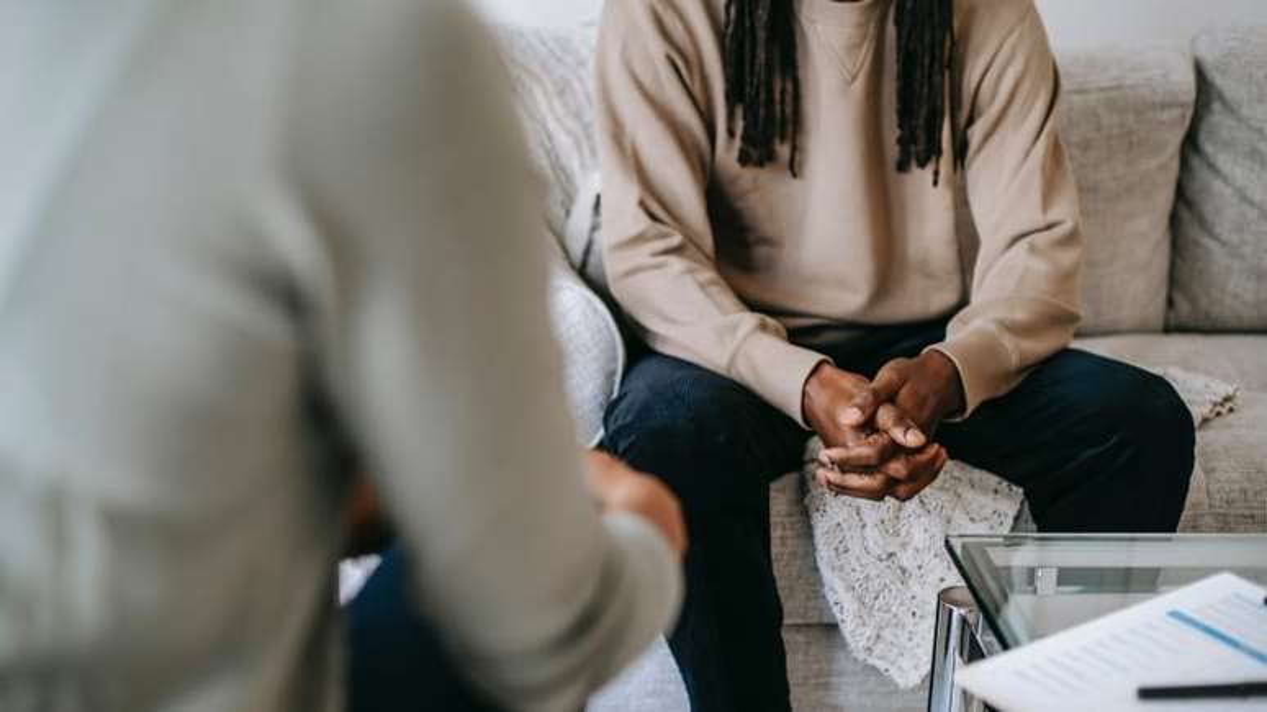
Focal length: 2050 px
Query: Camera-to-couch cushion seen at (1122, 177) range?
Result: 3.08 m
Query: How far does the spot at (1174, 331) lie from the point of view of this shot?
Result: 3.19 m
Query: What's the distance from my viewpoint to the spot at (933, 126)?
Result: 2.69 m
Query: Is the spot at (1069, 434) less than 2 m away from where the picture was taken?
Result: No
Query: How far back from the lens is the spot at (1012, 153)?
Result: 2.72 m
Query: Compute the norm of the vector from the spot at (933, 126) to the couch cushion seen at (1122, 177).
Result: 0.52 m
